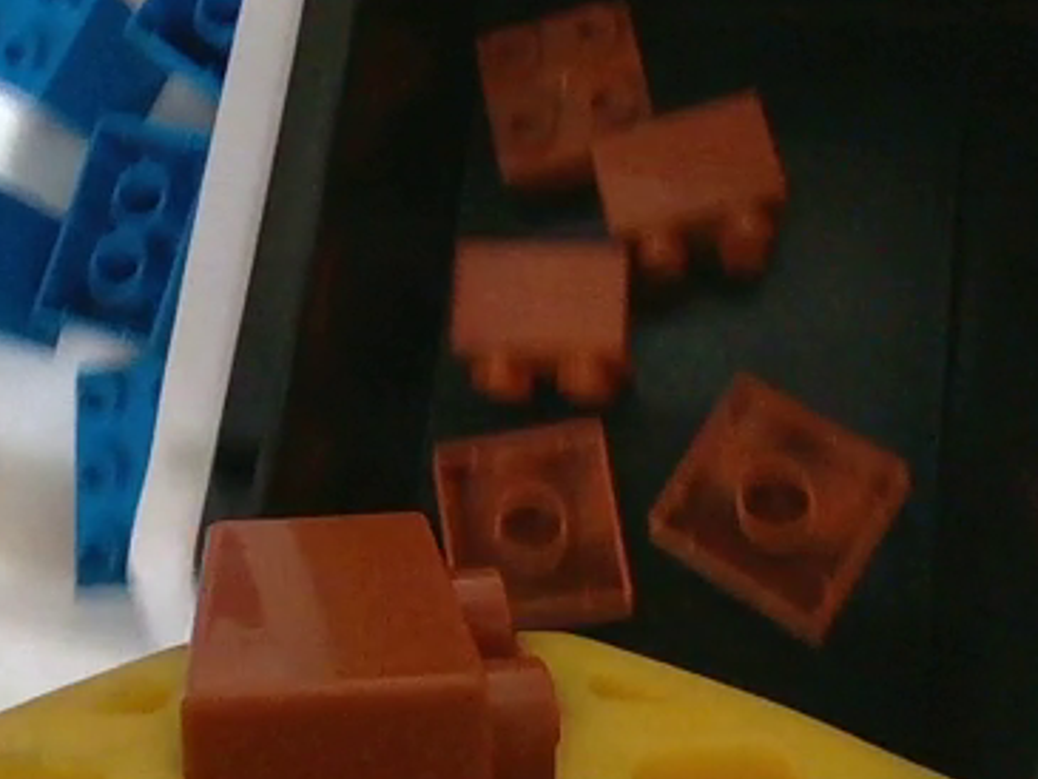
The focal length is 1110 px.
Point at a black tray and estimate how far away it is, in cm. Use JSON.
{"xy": [1028, 163], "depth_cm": 16.4}
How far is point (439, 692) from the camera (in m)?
0.068
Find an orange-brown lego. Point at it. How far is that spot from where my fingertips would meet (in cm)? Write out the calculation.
Where the fingertips would meet: at (369, 698), depth ≈ 9.3 cm
Orange-brown lego: at (336, 720), depth ≈ 6.8 cm
Forward = object depth - fingertip depth = 6.8 - 9.3 = -2.5 cm
Right of the fingertips ≈ -0.2 cm
Down from the fingertips ≈ -0.8 cm
Total distance = sqrt(forward^2 + right^2 + down^2) = sqrt((-2.5)^2 + (-0.2)^2 + (-0.8)^2) = 2.6 cm
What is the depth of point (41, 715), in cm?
7.7
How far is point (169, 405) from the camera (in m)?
0.169
